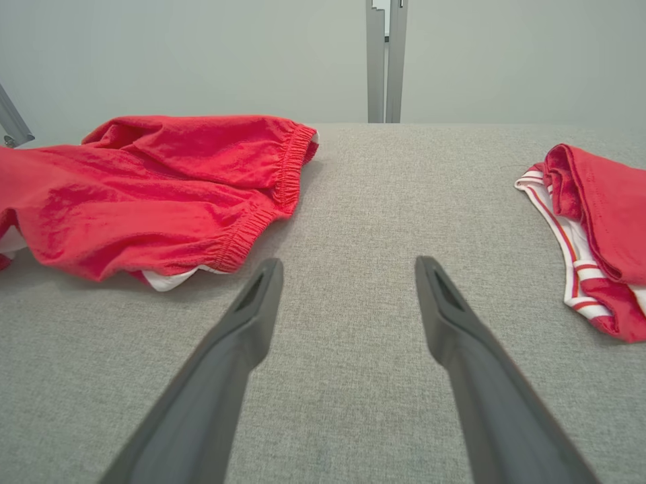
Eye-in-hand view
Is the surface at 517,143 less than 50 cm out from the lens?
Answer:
yes
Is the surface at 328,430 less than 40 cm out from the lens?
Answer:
yes
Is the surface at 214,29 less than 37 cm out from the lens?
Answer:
no
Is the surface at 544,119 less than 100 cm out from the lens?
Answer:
yes
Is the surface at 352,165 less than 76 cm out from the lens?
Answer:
yes
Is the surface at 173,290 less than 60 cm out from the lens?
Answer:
yes
